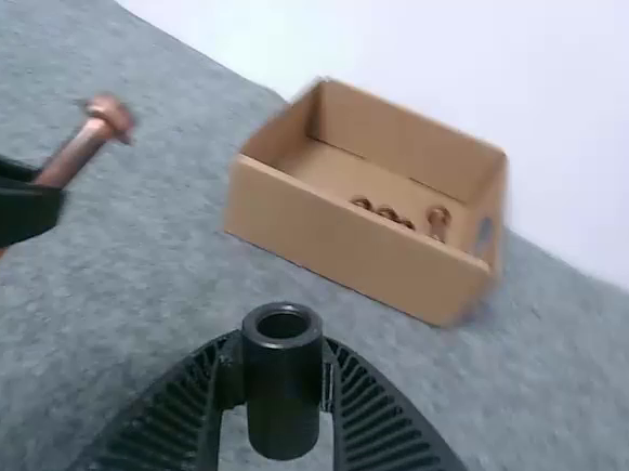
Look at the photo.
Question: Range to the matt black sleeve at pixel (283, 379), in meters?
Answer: Approximately 0.117 m

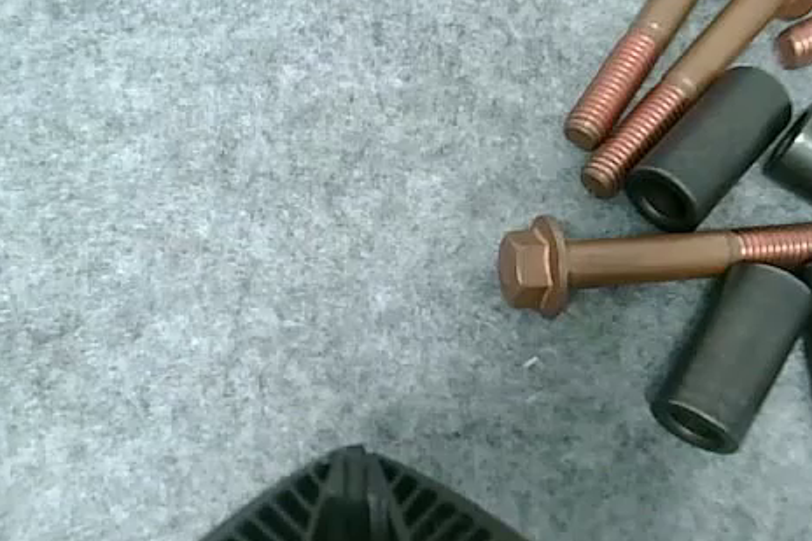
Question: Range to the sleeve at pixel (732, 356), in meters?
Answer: Approximately 0.147 m

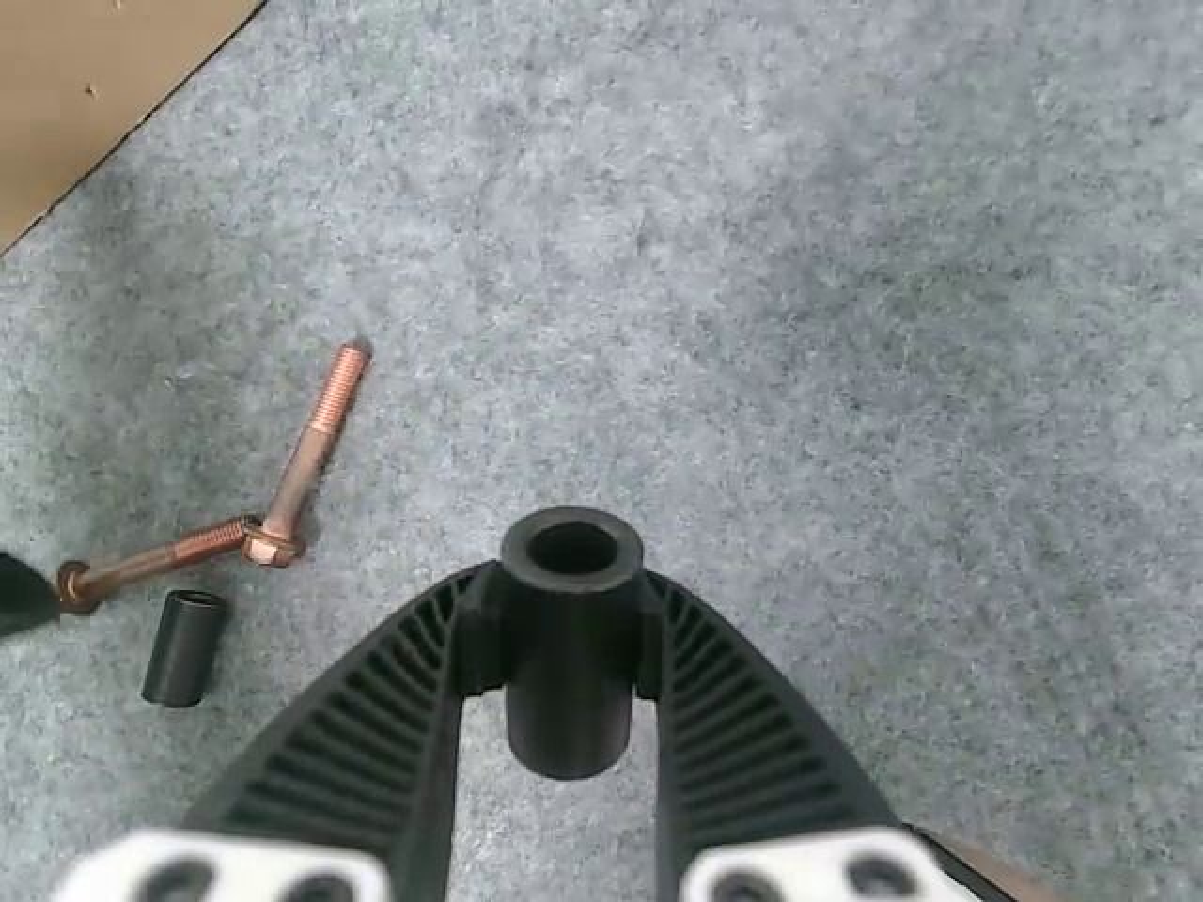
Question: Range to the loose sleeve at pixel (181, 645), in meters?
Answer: Approximately 0.271 m

